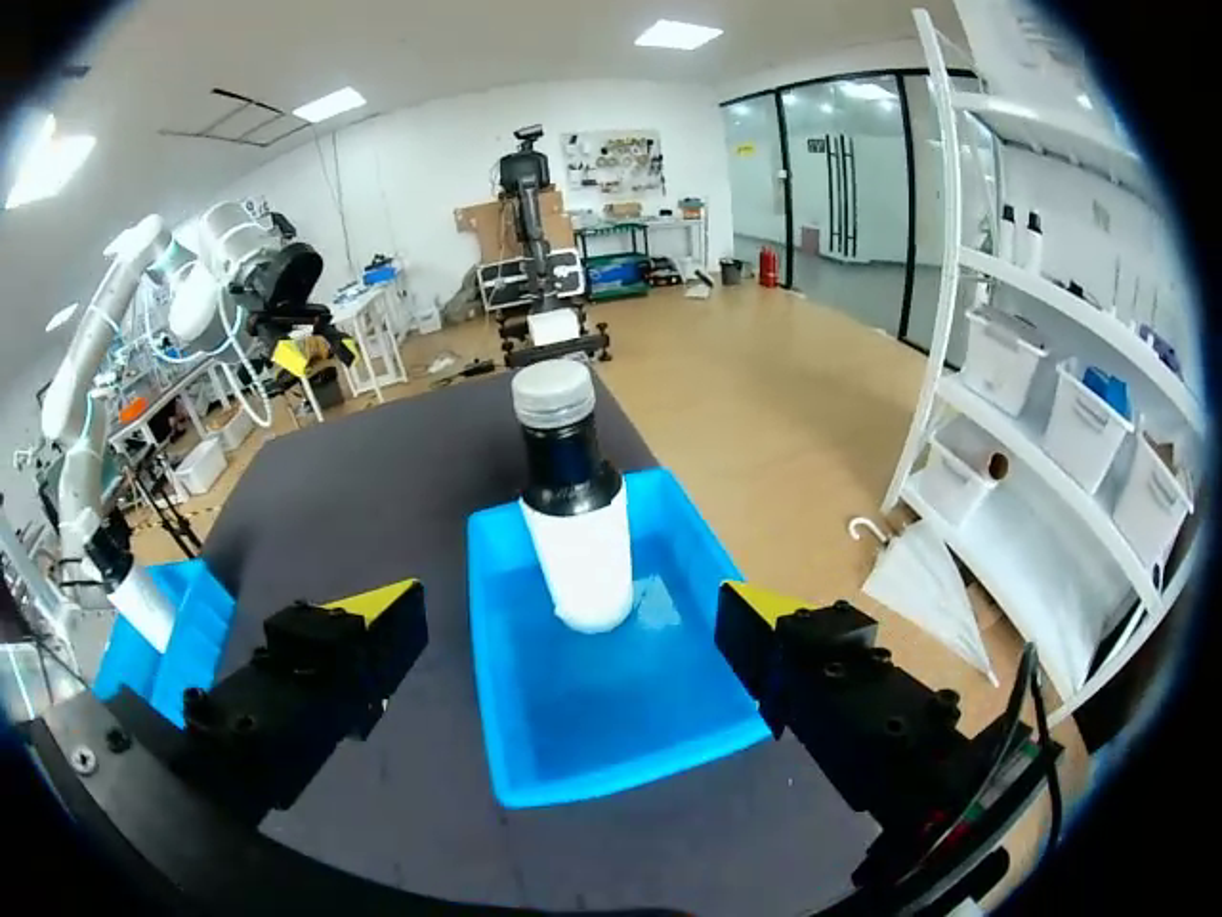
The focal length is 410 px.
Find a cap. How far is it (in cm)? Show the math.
Pixel: (554, 390)
Edges: (515, 402), (592, 386)
Span in pixels = sqrt((592 - 515)^2 + (402 - 386)^2) = 79 px
True span ≈ 3.9 cm
Depth = focal length * true span / span in pixels = 410 * 3.9 / 79 = 20.2 cm
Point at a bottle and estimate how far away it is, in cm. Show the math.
Pixel: (575, 497)
Edges: (524, 512), (621, 481)
Span in pixels = sqrt((621 - 524)^2 + (512 - 481)^2) = 102 px
True span ≈ 5.9 cm
Depth = focal length * true span / span in pixels = 410 * 5.9 / 102 = 23.7 cm
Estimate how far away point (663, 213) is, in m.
4.024
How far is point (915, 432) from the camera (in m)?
1.001
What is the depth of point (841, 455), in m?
1.541
